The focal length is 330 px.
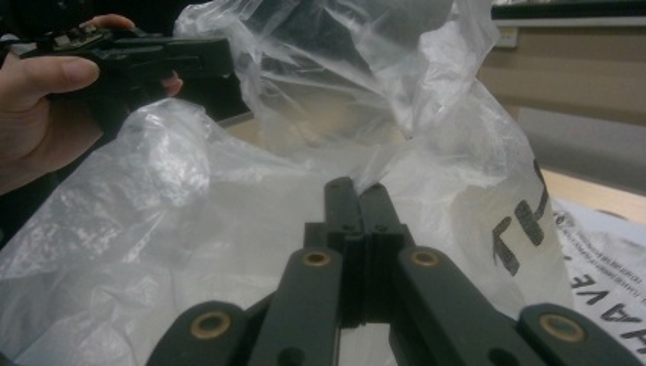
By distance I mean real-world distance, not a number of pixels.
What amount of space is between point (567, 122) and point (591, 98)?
2.882 feet

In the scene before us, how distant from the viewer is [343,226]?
0.088m

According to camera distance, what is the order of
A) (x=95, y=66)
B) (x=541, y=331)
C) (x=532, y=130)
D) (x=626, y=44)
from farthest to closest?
(x=532, y=130), (x=626, y=44), (x=95, y=66), (x=541, y=331)

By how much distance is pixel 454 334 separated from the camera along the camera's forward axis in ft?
0.173

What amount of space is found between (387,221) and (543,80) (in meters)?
1.723

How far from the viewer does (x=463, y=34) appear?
0.543ft

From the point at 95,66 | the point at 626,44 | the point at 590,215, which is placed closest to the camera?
the point at 95,66

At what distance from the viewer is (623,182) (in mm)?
1521

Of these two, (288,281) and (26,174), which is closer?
(288,281)

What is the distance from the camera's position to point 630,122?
1.283m

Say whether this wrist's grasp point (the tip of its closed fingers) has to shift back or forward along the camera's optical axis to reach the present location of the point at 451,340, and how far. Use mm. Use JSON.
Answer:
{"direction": "back", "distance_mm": 61}

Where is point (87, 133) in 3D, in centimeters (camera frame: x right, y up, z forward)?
(-18.9, 4.1, 26.5)

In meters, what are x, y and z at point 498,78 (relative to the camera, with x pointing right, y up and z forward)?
(0.852, 0.510, 1.582)

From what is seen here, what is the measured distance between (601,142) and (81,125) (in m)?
2.366

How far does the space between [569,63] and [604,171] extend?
2.065 feet

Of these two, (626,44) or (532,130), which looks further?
(532,130)

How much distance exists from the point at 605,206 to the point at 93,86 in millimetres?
522

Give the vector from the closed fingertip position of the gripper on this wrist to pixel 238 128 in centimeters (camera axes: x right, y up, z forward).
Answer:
(-14.6, 10.0, 43.0)

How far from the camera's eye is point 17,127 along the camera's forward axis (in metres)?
0.227

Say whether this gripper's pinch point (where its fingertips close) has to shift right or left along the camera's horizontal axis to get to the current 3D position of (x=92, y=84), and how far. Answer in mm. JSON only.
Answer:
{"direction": "left", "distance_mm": 160}

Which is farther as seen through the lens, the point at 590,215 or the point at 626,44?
the point at 626,44

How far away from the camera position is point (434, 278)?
0.220 feet

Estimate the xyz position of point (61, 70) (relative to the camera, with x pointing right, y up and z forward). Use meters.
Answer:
(-0.159, 0.069, 0.200)

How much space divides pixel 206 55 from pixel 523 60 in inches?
64.80

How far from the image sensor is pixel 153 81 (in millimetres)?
230

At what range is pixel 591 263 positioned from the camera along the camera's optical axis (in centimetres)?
29.1

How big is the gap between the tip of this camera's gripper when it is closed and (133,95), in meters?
0.201
